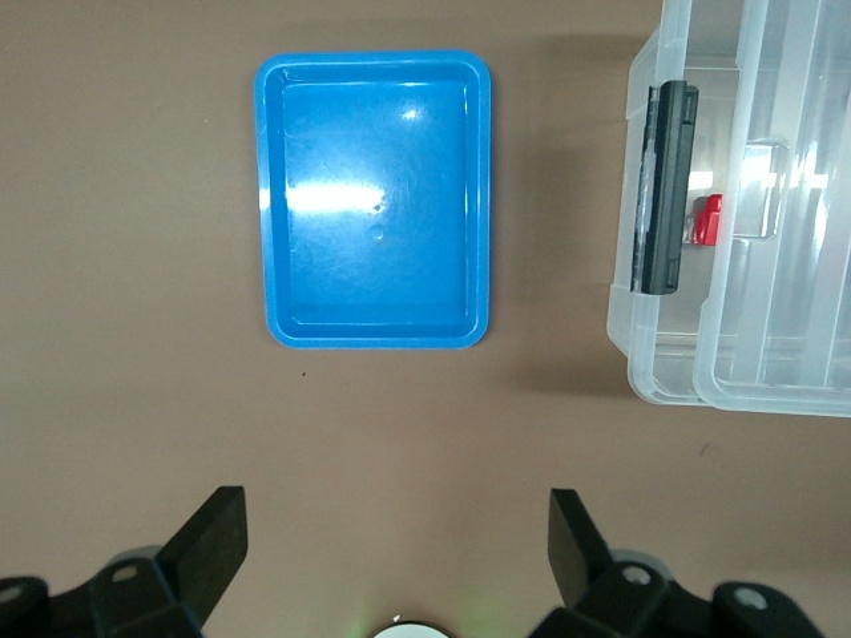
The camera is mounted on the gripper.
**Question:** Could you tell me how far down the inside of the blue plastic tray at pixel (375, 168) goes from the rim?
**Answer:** 0.029 meters

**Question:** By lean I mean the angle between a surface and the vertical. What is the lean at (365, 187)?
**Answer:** 90 deg

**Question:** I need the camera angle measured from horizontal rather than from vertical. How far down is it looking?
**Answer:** 80 deg

